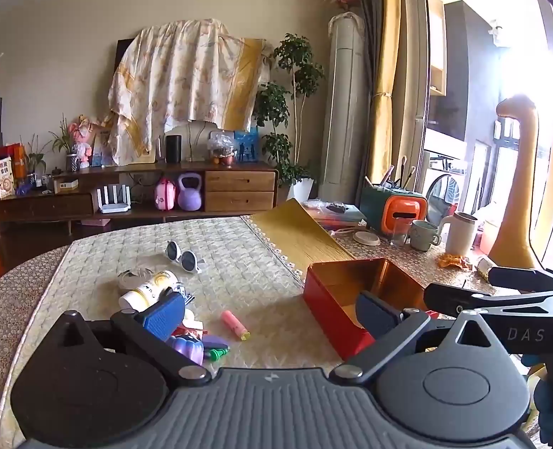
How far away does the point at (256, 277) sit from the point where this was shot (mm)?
520 mm
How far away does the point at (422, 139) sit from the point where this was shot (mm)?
1598 mm
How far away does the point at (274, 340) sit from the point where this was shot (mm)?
360 mm
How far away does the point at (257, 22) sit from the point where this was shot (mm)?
1644 mm
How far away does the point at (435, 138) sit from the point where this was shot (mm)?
1729 mm
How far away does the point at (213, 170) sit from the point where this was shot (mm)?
1744 mm
